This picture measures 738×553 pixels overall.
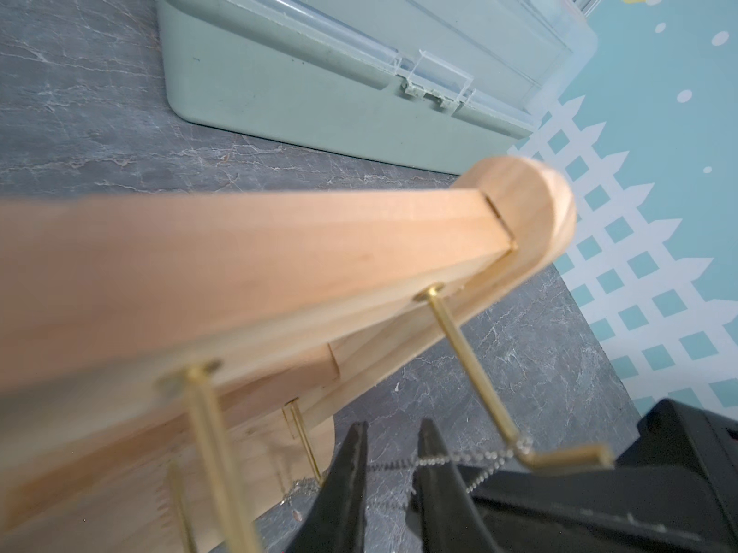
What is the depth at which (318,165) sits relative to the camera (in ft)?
1.053

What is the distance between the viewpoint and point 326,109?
0.278 metres

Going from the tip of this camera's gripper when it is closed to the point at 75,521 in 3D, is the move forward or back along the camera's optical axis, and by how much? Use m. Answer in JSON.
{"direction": "forward", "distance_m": 0.040}

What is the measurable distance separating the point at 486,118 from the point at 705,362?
43.4 cm

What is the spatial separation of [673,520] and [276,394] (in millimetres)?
121

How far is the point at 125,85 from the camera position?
25.5 cm

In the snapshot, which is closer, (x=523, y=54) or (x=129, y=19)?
(x=129, y=19)

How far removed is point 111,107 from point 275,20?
0.142 meters

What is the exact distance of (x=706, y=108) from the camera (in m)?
0.376

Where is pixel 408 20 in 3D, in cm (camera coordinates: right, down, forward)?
(3.4, -20.1, 25.2)

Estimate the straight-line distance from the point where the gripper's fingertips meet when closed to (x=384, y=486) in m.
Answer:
0.140

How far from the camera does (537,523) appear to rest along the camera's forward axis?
3.27 inches

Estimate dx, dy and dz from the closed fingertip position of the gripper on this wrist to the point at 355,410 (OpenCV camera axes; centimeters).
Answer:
(-1.6, 4.1, 12.7)

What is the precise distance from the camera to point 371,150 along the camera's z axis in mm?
347

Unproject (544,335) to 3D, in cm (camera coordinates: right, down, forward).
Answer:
(22.7, 7.1, 38.3)

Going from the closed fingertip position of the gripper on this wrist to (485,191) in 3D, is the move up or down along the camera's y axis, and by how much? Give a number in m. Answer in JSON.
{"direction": "up", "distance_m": 0.066}

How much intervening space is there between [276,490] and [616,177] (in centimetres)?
59.3

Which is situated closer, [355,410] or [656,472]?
[656,472]

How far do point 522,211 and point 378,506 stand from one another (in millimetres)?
205

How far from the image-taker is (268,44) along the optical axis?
8.46 inches

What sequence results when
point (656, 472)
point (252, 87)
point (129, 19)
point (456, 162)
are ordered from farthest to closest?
point (456, 162) → point (129, 19) → point (252, 87) → point (656, 472)

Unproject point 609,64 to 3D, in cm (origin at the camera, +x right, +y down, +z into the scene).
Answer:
(39.0, -32.2, 46.4)

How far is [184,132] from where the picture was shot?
10.29 inches

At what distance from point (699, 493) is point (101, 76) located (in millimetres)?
392

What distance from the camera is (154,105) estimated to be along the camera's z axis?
0.259 m

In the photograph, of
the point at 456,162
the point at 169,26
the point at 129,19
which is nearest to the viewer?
the point at 169,26
